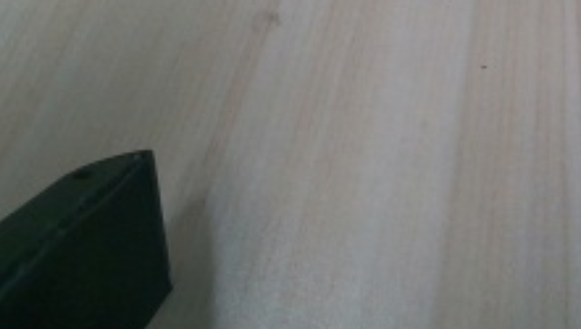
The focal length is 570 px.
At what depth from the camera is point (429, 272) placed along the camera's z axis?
0.309 ft

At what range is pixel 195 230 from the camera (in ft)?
0.341

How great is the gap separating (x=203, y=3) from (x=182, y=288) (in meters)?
0.060

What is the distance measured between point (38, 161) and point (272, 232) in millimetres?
47

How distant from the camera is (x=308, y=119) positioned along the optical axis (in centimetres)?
10.9

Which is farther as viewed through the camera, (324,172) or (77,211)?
(324,172)

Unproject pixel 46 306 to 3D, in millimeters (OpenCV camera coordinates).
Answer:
(-26, 15, 66)

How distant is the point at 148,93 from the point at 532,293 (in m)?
0.081

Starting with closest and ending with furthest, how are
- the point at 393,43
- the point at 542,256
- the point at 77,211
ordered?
the point at 77,211 < the point at 542,256 < the point at 393,43

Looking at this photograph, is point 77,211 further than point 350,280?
No

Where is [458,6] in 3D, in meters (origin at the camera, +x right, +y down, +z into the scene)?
(0.036, -0.033, 0.115)

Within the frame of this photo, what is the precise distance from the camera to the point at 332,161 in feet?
0.345

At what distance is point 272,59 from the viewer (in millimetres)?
116

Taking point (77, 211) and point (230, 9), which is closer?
point (77, 211)

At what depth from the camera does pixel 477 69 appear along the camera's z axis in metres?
0.109

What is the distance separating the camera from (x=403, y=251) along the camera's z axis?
0.317 feet

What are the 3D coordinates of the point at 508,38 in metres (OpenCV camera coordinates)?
(0.045, -0.026, 0.111)

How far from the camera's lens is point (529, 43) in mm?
109

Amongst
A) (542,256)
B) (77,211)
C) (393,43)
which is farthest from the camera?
(393,43)

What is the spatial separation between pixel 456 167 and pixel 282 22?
0.048 meters

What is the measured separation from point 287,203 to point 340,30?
0.039 meters

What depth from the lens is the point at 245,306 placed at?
9.7cm
